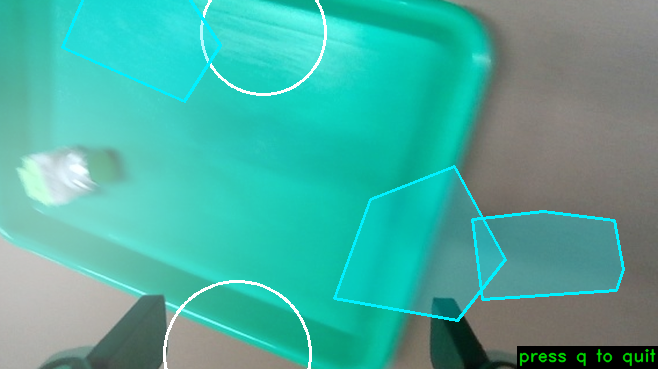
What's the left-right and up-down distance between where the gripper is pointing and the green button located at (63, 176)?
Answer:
left: 0.181 m, up: 0.033 m
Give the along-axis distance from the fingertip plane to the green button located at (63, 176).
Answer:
0.162 m
